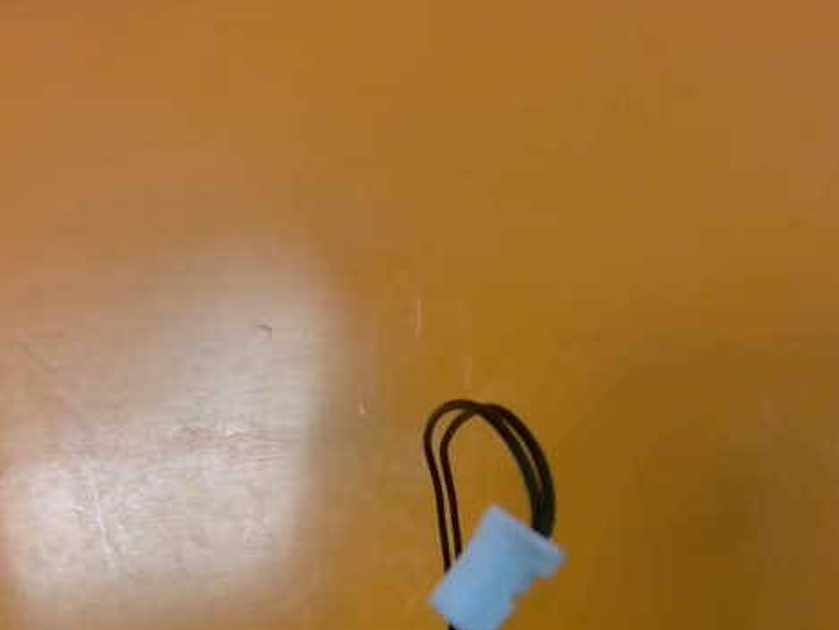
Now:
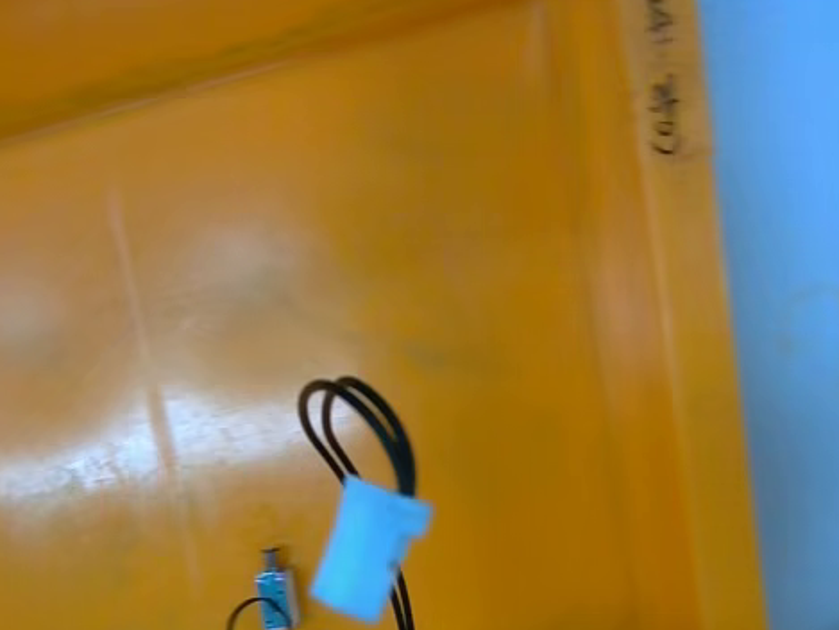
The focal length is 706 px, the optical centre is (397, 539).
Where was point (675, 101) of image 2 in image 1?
out of view
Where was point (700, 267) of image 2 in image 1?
out of view
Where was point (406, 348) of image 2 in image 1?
out of view
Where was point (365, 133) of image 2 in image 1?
out of view
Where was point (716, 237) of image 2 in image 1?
out of view
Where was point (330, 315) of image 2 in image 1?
out of view
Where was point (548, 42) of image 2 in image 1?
out of view
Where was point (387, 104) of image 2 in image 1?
out of view
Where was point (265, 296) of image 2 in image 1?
out of view
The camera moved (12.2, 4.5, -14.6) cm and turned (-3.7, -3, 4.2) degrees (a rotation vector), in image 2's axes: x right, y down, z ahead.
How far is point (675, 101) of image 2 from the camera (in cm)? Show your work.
In image 1: out of view, so can't triangulate
Depth by eye ~ 15.5 cm
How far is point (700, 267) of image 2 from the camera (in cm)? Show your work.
In image 1: out of view, so can't triangulate
Depth by eye ~ 15.9 cm
